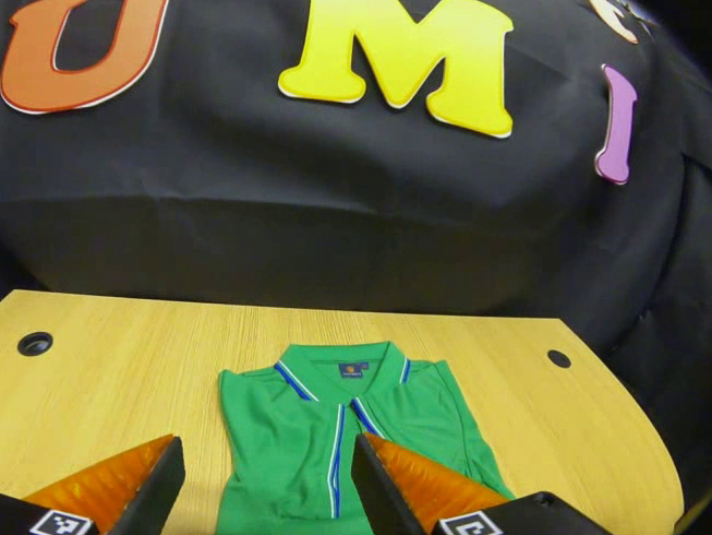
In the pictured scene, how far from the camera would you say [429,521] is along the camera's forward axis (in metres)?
0.075

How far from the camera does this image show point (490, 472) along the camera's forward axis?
264mm

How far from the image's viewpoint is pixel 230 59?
34.9cm

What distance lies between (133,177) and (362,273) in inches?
13.93

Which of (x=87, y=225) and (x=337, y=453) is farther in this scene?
(x=87, y=225)

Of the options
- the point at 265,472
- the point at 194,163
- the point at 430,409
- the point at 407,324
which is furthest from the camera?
the point at 407,324

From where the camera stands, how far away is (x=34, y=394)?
21.4 centimetres

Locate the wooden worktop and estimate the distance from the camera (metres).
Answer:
[19, 418], 0.179 metres

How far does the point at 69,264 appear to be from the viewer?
388 millimetres

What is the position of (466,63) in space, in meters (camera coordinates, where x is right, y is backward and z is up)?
(0.178, -0.404, 0.330)

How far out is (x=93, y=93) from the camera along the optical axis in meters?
0.308

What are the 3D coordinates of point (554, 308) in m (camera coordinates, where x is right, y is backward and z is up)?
(0.424, -0.647, -0.081)

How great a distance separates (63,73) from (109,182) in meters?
0.214

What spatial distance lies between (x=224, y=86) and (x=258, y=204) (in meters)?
0.184

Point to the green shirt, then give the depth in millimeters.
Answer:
[302,516], 192 millimeters

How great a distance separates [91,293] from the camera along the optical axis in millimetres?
419

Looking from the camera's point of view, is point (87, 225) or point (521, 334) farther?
point (521, 334)

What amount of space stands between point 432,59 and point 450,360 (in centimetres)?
46.8

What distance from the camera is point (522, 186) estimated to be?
50.2 centimetres
